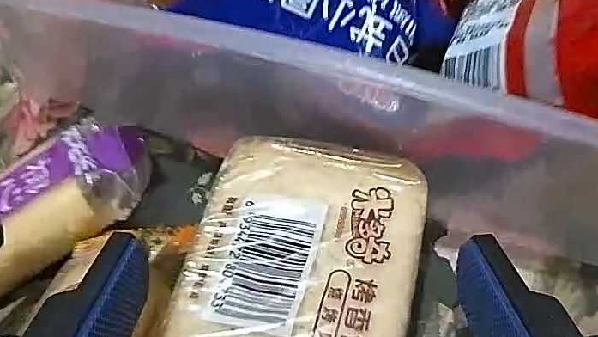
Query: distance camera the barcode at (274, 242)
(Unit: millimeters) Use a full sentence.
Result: The distance between the lens and the barcode at (274, 242) is 123 mm.
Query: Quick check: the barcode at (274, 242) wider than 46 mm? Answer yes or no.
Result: No.
